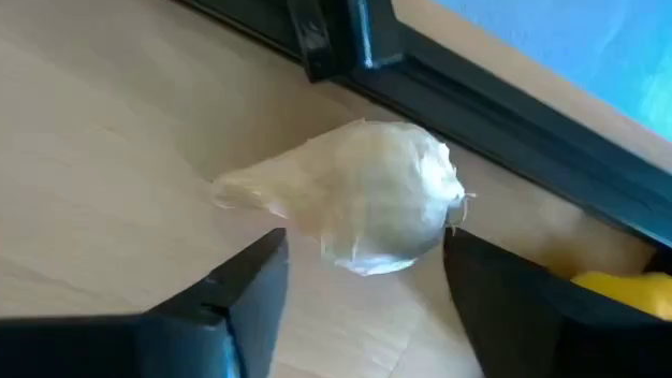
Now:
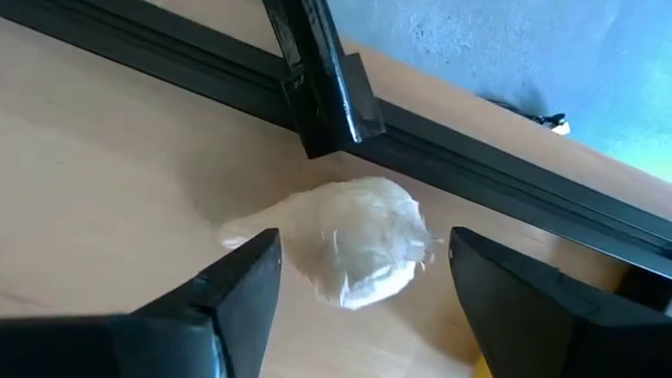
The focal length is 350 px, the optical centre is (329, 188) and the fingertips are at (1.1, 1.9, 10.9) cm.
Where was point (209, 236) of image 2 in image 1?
[204, 190]
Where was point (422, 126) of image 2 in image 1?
[447, 60]
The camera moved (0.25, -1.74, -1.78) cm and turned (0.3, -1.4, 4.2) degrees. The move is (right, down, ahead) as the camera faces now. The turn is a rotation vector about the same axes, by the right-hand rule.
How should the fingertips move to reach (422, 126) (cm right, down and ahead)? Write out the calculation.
Match in image 1: (447, 60)
Lens distortion: small
With the camera's turn undone = (447, 60) rotated by (-0.3, 1.4, -4.2) degrees = (447, 52)
Shift in y = 52 - 126 = -74 px
Pixels from centre = 52 - 188 = -136 px
Depth = (focal length · move down - pixels from centre · move ahead) / shift = (350 · (-1.74) - (-136) · (-1.78)) / (-74) = (-609 - 242.08) / (-74) = -851.08 / (-74) = 11.5 cm
Right of the camera = (x - centre x) · depth / focal length = (422 - 329) · 11.5 / 350 = 3.1 cm
Down from the camera = (y - centre y) · depth / focal length = (126 - 188) · 11.5 / 350 = -2.0 cm
From the fingertips = (right, down, depth) - fingertips = (3.1, -2.0, 11.5) - (1.1, 1.9, 10.9) = (2.0, -3.9, 0.6) cm
Between the fingers? no
